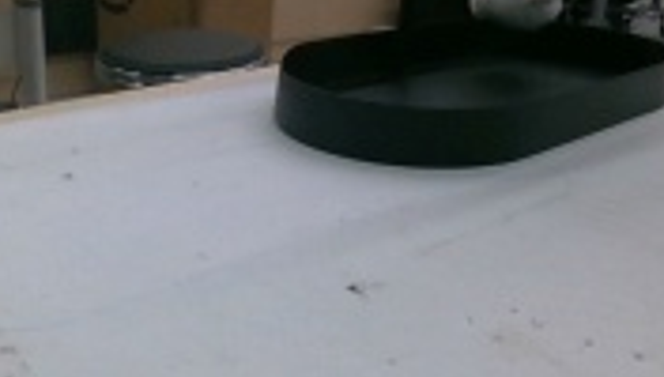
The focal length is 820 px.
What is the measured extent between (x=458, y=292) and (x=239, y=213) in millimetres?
98

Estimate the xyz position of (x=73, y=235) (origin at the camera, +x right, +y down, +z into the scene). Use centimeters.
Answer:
(-9.9, 1.8, 30.5)

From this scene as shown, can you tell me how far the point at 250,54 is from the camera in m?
1.473

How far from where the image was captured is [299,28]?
130.61 inches

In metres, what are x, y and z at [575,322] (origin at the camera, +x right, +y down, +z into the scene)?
(0.076, 0.042, 0.272)

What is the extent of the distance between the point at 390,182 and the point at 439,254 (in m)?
0.072

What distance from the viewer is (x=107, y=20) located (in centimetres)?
260.8

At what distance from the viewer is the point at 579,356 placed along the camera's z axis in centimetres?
25.3

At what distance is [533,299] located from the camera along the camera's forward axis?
0.284m

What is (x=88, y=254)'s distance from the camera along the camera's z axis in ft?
0.953

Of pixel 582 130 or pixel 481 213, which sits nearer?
pixel 481 213

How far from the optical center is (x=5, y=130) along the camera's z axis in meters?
0.417

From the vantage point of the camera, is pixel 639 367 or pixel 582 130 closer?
pixel 639 367

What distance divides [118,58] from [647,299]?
1.256 meters

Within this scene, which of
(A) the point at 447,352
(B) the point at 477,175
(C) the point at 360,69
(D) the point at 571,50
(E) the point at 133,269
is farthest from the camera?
(D) the point at 571,50

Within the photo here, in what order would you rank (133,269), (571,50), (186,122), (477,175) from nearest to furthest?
(133,269) → (477,175) → (186,122) → (571,50)

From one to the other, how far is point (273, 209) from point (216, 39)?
4.132 ft

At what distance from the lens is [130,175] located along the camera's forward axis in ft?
1.204

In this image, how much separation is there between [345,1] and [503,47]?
9.410 ft

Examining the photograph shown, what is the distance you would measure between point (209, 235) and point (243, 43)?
4.143ft

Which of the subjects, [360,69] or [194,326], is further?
[360,69]

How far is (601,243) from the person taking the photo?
12.96 inches

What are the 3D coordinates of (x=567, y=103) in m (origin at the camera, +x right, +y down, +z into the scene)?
(0.119, -0.044, 0.433)
